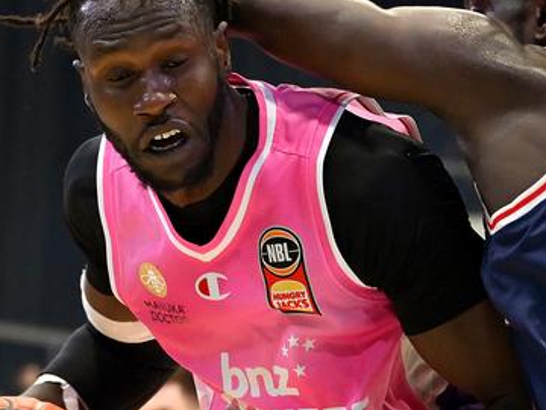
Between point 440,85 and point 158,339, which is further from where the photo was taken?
point 158,339

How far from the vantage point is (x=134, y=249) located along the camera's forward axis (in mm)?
2856

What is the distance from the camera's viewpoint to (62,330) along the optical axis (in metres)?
9.93

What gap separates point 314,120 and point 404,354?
496 millimetres

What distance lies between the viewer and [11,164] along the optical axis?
1048cm

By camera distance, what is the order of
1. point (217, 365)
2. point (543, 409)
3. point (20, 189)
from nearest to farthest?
point (543, 409) → point (217, 365) → point (20, 189)

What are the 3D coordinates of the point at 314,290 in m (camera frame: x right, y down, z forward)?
(0.07, 0.15, 2.65)

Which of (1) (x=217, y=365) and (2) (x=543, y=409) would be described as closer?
(2) (x=543, y=409)

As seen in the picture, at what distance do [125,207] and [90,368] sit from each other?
56 centimetres

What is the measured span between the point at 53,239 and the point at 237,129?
7.70 m

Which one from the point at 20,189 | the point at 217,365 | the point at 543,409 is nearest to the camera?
the point at 543,409

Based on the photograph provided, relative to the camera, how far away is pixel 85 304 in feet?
10.7

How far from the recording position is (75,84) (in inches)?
409

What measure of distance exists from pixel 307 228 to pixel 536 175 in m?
0.44

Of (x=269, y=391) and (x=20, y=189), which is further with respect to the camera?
(x=20, y=189)

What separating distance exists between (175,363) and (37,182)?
727cm

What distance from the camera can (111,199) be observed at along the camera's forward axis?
9.42 ft

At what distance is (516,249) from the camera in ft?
7.86

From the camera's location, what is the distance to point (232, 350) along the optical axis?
280 centimetres

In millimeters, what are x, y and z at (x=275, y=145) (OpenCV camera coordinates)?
(4, -108, 2682)

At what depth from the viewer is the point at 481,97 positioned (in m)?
2.45

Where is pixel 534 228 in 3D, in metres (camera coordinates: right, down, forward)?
(0.42, 0.04, 2.38)

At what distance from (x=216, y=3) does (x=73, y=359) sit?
0.95 metres
